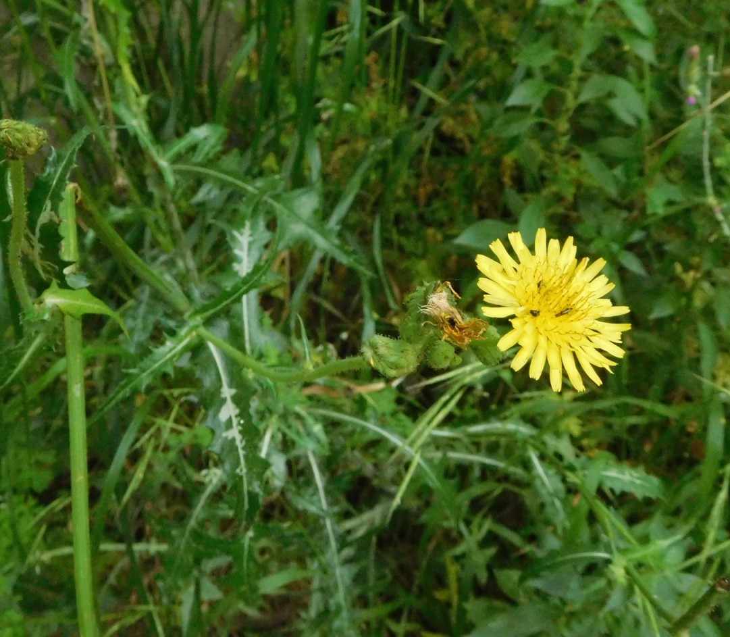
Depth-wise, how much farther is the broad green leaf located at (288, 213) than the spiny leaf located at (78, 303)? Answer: It's 6.9 cm farther away.
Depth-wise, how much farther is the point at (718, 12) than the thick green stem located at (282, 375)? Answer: It's 7.7 cm farther away.
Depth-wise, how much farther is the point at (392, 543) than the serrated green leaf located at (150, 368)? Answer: It's 11.9 cm farther away.
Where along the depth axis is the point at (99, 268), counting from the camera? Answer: 31.0 cm.
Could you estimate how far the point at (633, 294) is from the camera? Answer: I'd estimate 31.4 cm.
